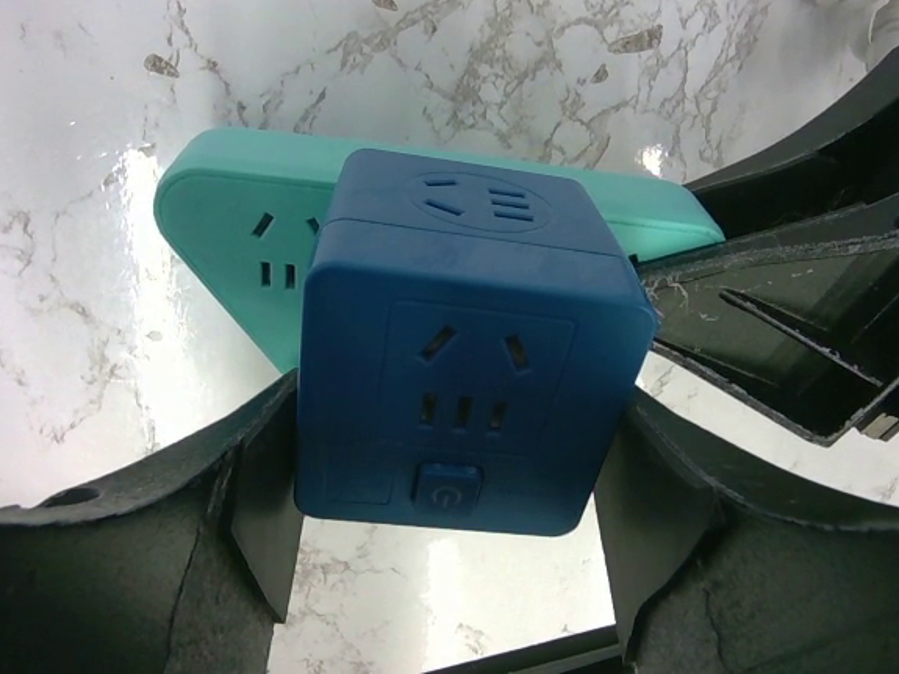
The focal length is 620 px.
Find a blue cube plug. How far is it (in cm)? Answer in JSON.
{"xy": [479, 322], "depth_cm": 10.1}
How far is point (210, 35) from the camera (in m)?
0.20
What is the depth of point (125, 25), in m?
0.20
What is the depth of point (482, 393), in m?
0.11
